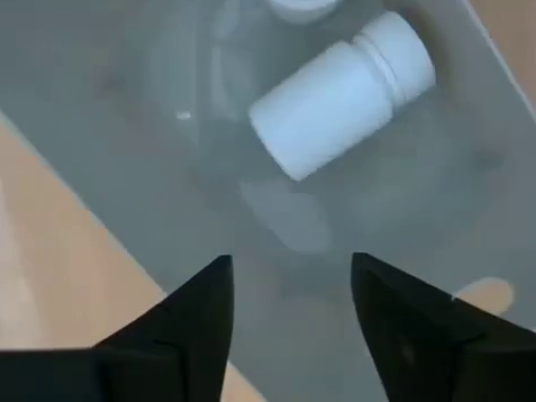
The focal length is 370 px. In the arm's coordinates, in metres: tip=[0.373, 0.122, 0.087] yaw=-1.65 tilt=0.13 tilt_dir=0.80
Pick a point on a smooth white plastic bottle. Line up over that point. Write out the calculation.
Smooth white plastic bottle: at (323, 100)
Where the gripper would land: (292, 193)
Offset right in the picture ~ 0.010 m
Offset up in the picture ~ 0.047 m
Picture right, in the arm's axes = (cos(yaw), sin(yaw)) = (cos(-1.65), sin(-1.65)) = (-0.079, -0.997)
Picture up, in the arm's axes = (-sin(yaw), cos(yaw)) = (0.997, -0.079)
Move = offset right * picture right + offset up * picture up = 0.010 * (-0.079, -0.997) + 0.047 * (0.997, -0.079) = (0.046, -0.014) m
New position = tip + move = (0.373, 0.122) + (0.046, -0.014) = (0.419, 0.108) m
Length of the move = sqrt(0.046**2 + (-0.014)**2) = 0.048 m
Lined up before the move (within 0.02 m)? 0.048 >= 0.02, so no
